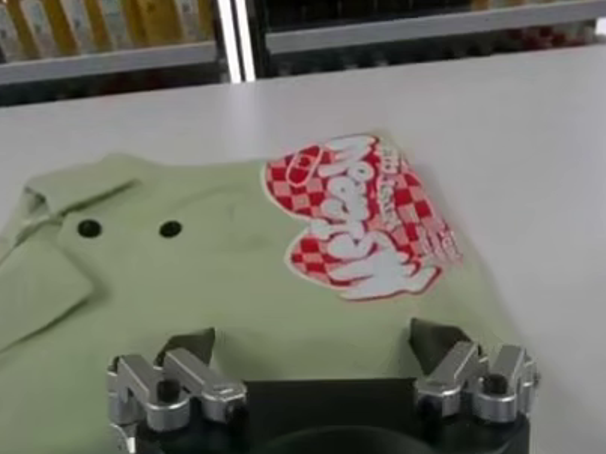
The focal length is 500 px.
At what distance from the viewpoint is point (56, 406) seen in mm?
217

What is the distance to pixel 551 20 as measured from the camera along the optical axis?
3.338 ft

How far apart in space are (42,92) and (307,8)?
2.317 ft

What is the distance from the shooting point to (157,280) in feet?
0.903

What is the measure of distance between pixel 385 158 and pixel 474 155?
0.108 metres

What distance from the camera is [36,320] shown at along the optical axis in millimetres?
249

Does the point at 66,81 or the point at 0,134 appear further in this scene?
the point at 66,81

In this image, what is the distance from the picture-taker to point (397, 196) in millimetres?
311

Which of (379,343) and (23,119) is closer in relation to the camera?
(379,343)

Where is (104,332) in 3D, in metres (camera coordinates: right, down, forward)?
(-0.104, 0.056, 0.261)

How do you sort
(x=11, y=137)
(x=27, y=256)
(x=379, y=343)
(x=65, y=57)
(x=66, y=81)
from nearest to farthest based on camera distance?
(x=379, y=343)
(x=27, y=256)
(x=11, y=137)
(x=65, y=57)
(x=66, y=81)

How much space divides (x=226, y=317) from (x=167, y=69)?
3.500 feet

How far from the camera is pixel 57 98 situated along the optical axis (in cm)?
122.5

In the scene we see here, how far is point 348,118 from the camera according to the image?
1.547 feet

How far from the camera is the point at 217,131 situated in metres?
0.470

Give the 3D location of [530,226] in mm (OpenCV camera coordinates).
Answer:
(149, 0, 325)

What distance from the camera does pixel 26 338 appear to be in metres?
0.246

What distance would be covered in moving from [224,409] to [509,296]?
186 millimetres

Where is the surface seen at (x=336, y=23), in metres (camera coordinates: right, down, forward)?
(0.066, -0.406, 0.992)

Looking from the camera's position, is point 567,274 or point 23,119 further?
point 23,119

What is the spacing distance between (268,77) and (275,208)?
724mm

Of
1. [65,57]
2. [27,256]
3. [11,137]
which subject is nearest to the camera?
[27,256]

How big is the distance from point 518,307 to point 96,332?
22.3 centimetres
